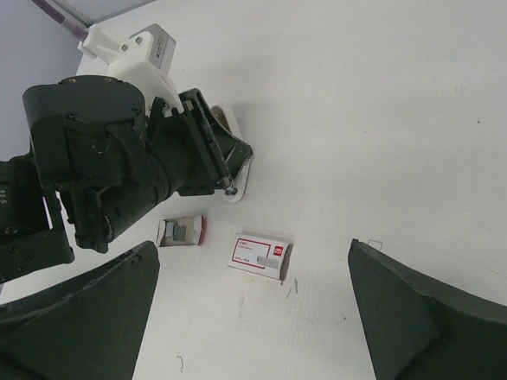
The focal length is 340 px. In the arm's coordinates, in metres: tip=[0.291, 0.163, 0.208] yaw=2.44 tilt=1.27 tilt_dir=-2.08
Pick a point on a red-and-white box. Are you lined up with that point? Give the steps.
Red-and-white box: pixel (257, 255)
Where the gripper would land, going straight down: (364, 288)
Gap right in the picture: about -0.105 m
Gap up in the picture: about 0.039 m
Picture right, in the arm's axes = (cos(yaw), sin(yaw)) = (cos(2.44), sin(2.44)) = (-0.764, 0.645)
Picture up, in the arm's axes = (-sin(yaw), cos(yaw)) = (-0.645, -0.764)
Move = gap right * picture right + gap up * picture up = -0.105 * (-0.764, 0.645) + 0.039 * (-0.645, -0.764) = (0.055, -0.098) m
Target = tip + move = (0.291, 0.163) + (0.055, -0.098) = (0.346, 0.065) m
Distance to move = sqrt(0.055^2 + (-0.098)^2) = 0.112 m
Lined up (within 0.02 m)? 0.112 >= 0.02, so no
